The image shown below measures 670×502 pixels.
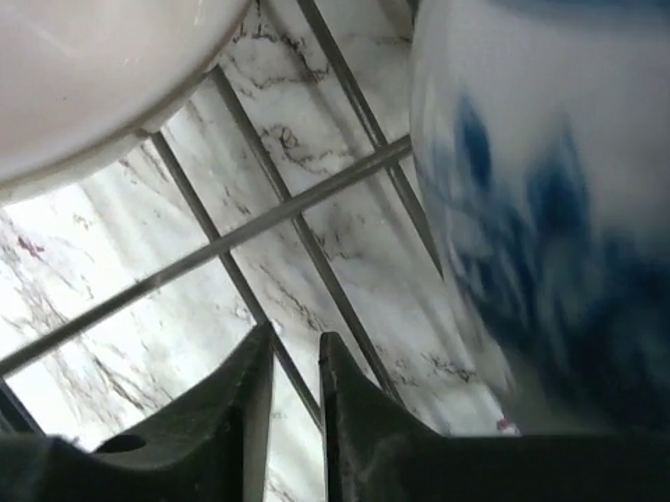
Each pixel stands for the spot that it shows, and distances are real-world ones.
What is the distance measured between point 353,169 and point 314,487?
12.7cm

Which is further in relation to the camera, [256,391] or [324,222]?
[324,222]

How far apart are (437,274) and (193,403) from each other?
0.10 meters

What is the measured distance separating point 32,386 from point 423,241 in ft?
0.68

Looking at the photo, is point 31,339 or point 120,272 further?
point 31,339

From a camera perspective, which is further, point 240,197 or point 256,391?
point 240,197

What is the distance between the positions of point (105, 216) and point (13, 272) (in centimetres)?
6.5

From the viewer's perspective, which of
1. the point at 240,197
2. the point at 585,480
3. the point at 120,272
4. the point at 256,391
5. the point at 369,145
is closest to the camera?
the point at 585,480

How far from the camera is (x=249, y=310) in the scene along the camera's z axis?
0.20 metres

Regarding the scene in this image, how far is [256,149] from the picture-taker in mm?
175

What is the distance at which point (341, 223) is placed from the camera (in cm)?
17.3

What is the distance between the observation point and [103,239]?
21.0cm

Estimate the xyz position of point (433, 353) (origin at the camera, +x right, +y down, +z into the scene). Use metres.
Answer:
(0.031, 0.033, 0.176)

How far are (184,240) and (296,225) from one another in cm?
4.6

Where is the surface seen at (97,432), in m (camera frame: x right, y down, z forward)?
(-0.113, 0.086, 0.251)

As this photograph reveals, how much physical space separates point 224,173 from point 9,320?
14.4 cm

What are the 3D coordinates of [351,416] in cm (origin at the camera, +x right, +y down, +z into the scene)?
(0.3, 2.6, 8.6)

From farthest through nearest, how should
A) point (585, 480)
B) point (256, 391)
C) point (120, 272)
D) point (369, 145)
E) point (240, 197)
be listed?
point (120, 272) > point (240, 197) > point (369, 145) > point (256, 391) > point (585, 480)

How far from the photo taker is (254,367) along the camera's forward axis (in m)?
0.12

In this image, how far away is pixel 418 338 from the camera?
176 mm

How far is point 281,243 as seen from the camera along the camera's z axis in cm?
18.2

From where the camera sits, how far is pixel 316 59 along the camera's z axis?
0.522ft

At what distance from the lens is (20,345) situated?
0.25 metres
